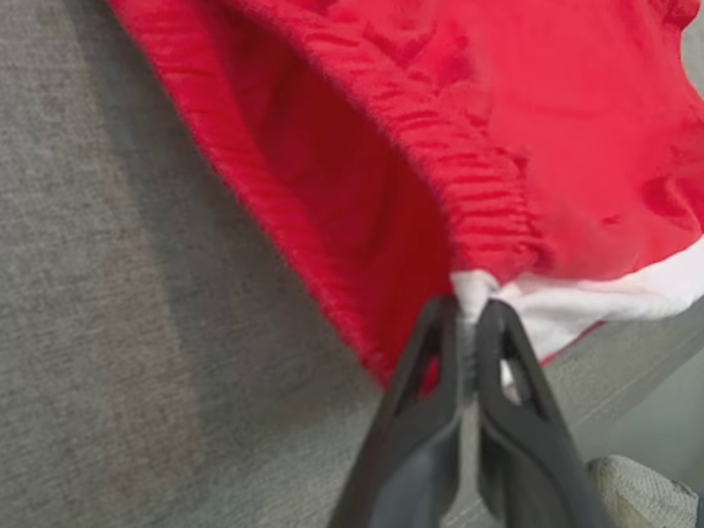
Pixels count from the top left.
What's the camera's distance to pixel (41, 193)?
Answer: 131 millimeters
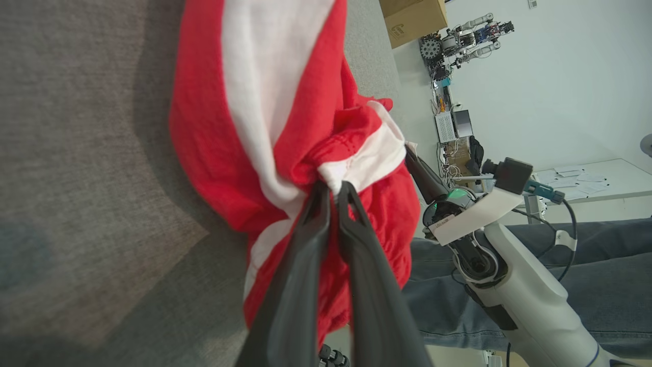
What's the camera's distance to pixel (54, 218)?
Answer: 61 millimeters
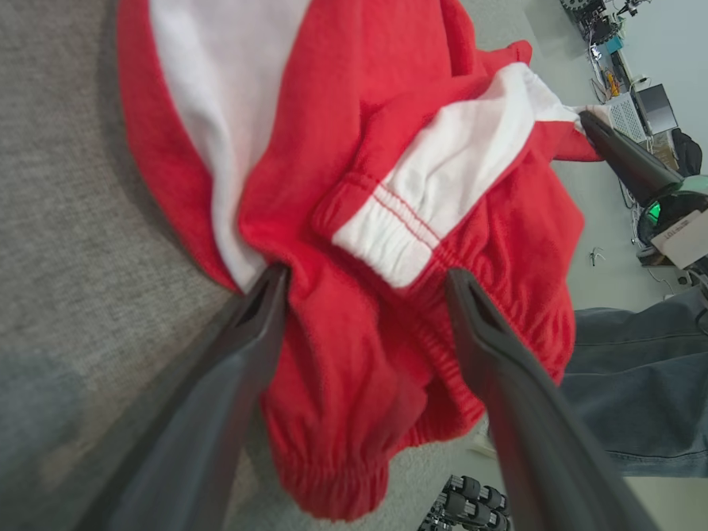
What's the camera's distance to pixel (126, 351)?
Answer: 75 millimeters
